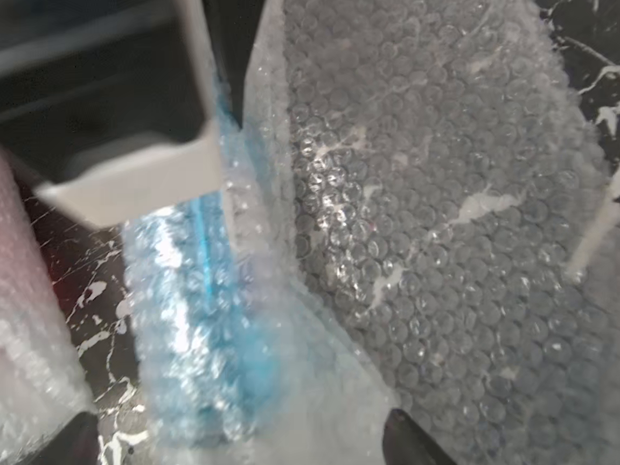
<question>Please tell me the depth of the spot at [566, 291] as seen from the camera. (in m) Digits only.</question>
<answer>0.191</answer>
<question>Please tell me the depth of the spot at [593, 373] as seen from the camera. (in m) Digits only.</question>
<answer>0.187</answer>
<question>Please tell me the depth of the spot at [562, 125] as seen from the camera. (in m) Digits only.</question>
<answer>0.203</answer>
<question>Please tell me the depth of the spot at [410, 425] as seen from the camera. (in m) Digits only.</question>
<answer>0.094</answer>
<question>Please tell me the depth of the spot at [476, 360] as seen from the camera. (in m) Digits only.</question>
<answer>0.185</answer>
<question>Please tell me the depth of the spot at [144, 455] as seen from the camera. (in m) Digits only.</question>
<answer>0.172</answer>
